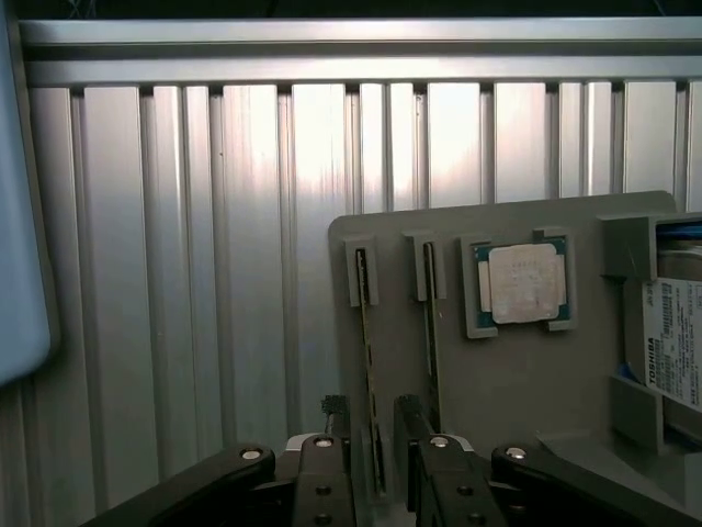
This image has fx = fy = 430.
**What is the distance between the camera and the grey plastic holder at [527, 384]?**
Approximately 25.6 centimetres

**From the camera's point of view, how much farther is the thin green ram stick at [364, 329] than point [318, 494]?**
Approximately 15.7 centimetres

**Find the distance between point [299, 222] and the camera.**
Approximately 25.4 centimetres

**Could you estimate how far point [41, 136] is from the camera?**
Approximately 24.7 centimetres

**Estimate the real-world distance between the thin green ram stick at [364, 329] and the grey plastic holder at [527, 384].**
Approximately 10.4 centimetres

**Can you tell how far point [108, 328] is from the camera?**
Approximately 25.4 centimetres

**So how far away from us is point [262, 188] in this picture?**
Approximately 25.4 centimetres

